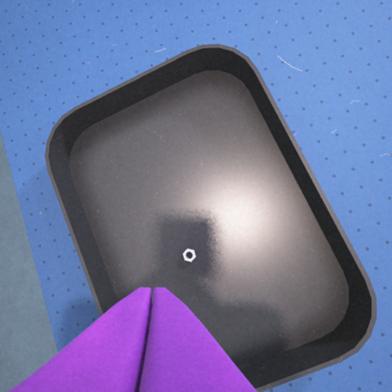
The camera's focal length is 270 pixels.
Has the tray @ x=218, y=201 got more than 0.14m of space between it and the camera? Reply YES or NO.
YES
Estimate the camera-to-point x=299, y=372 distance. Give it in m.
Approximately 0.191m.
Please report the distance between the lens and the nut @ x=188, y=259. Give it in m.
It's 0.233m away.
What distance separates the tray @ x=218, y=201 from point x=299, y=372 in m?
About 0.136m, straight-line.
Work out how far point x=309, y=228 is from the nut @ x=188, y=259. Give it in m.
The distance is about 0.104m.
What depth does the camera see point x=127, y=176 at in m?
The camera is 0.250m from point x=127, y=176.
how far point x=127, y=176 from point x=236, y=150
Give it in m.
It comes to 0.102m.
